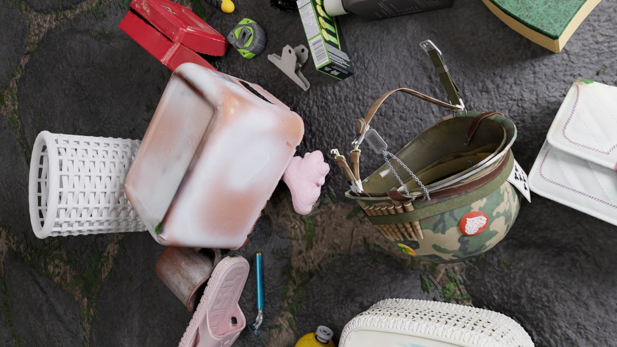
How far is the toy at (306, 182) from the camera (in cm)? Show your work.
Edge pixels: (321, 152), (293, 208)
Real size ≈ 9.9 cm
Size in the image = √((321 − 293)² + (208 − 152)²) = 63 px
Focal length ≈ 440 px
Depth = focal length × real size / size in the image = 440 × 9.9 / 63 = 69.1 cm
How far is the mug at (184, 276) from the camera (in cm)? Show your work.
Edge pixels: (219, 249), (188, 311)
Real size ≈ 12.4 cm
Size in the image = √((219 − 188)² + (311 − 249)²) = 69 px
Depth = focal length × real size / size in the image = 440 × 12.4 / 69 = 79.1 cm
